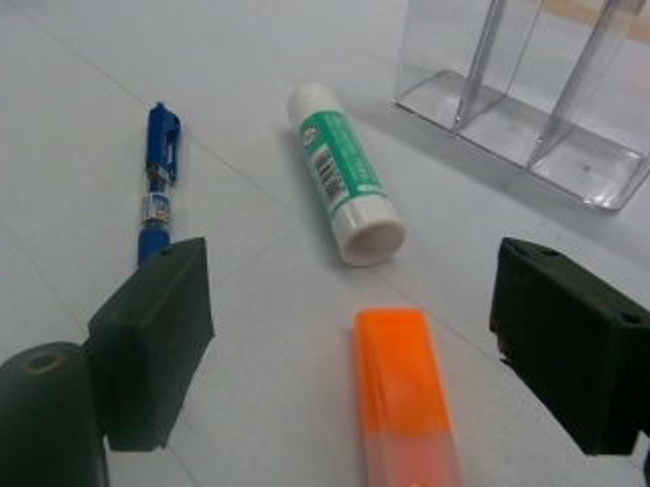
Which is farther from the spot the photo was taken from, the blue pen at (x=155, y=187) or the orange highlighter at (x=403, y=390)?
The blue pen.
How far off is the green-and-white glue stick at (x=344, y=173) from whoever took this picture?
17.3 centimetres.
depth of point (x=642, y=293)
17.4 centimetres.
For this image, determine the depth of point (x=577, y=165).
20.7 centimetres.
